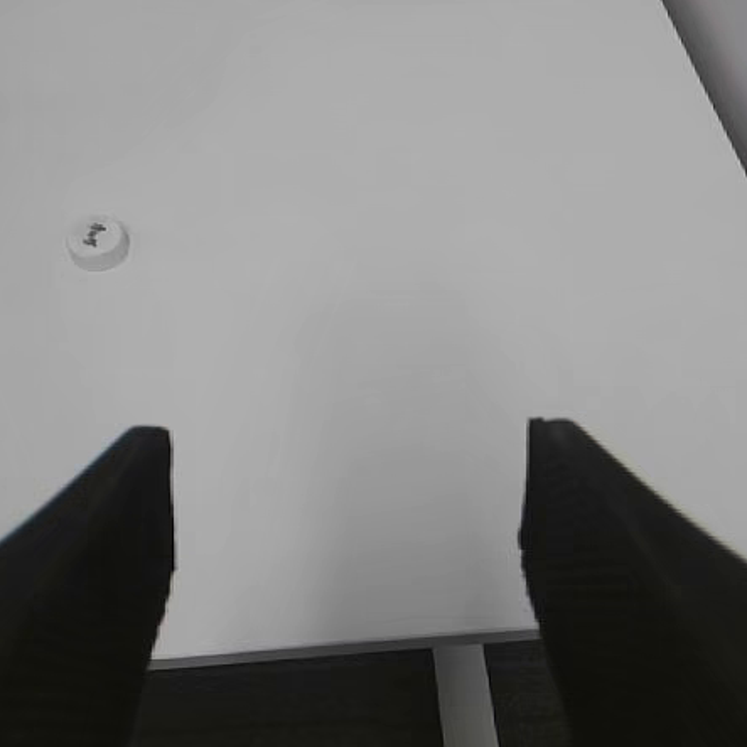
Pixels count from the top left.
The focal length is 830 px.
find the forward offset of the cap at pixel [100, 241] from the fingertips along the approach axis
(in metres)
Roughly 0.324 m
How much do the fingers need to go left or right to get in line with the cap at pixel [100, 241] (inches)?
Left by 5.1 in
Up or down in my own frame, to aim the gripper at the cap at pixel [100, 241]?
Down
